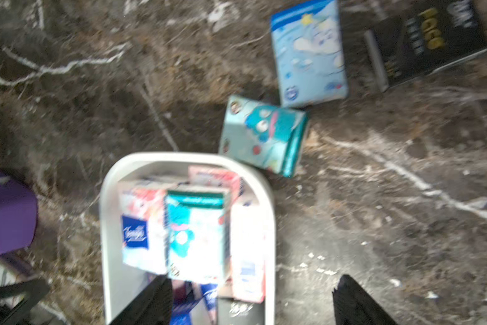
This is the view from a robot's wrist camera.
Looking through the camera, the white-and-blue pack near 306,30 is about 16.9cm away.
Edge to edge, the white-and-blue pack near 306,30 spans 5.2cm.
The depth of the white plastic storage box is 21.0cm.
